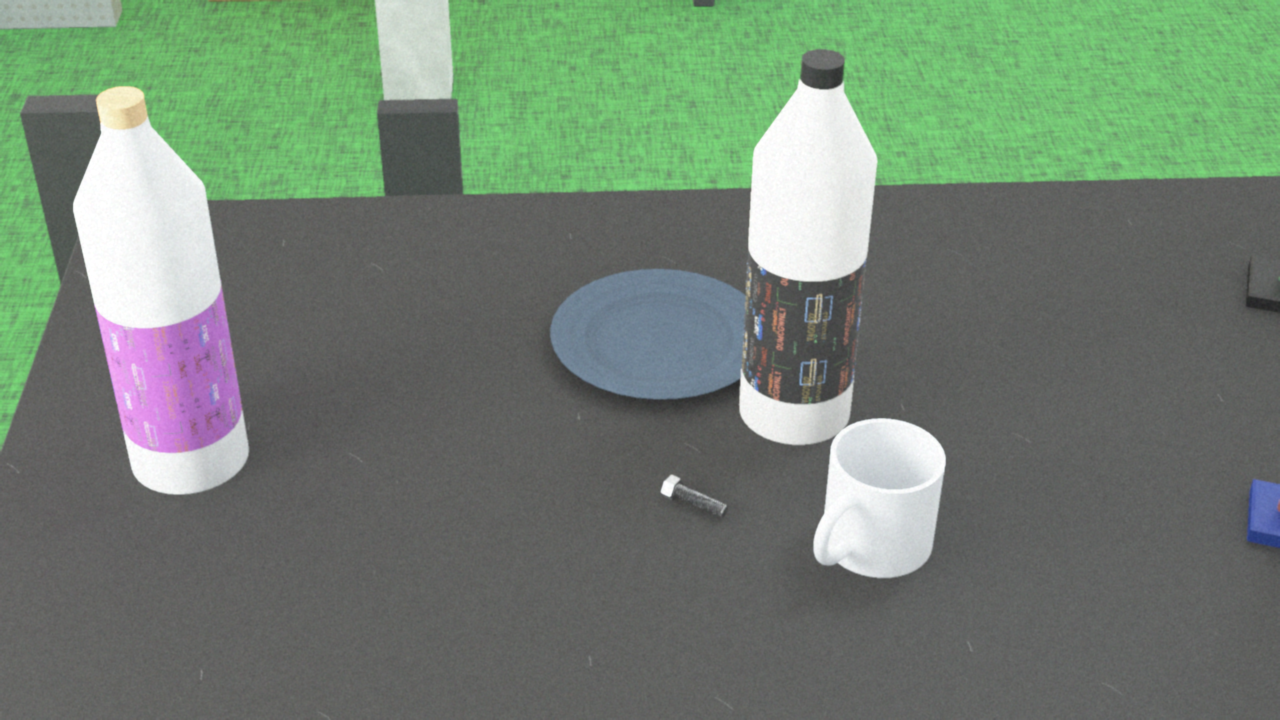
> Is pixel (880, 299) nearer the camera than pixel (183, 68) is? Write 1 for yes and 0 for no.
1
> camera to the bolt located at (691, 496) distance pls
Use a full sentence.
The bolt located at (691, 496) lies at roughly 128 cm from the camera.
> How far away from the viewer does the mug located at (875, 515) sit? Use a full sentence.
In this image, the depth of the mug located at (875, 515) is roughly 120 cm.
